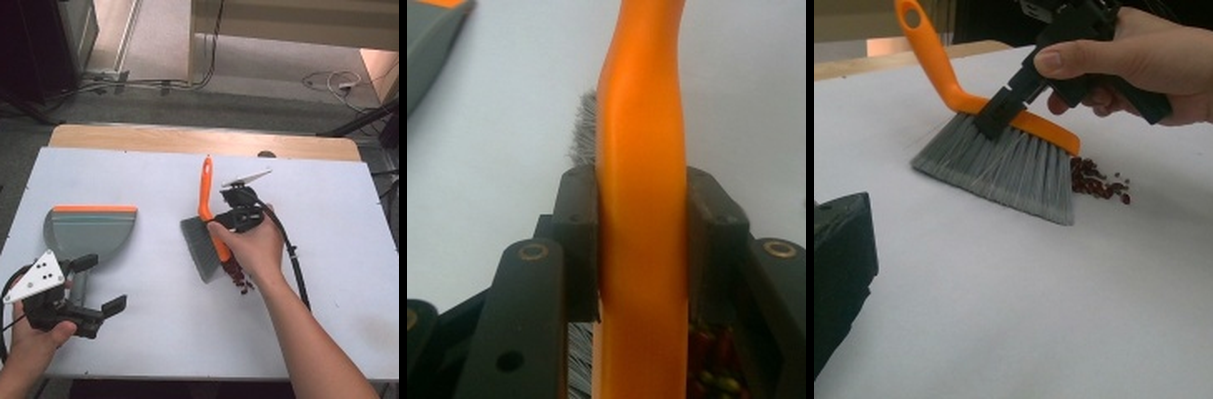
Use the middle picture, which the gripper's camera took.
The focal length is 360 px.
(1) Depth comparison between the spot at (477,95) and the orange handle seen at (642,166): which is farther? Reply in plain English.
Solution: The spot at (477,95) sits farther back.
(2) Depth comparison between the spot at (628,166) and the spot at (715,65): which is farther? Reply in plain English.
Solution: The spot at (715,65) sits farther back.
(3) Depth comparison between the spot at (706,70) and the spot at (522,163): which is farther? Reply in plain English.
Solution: The spot at (522,163) sits farther back.
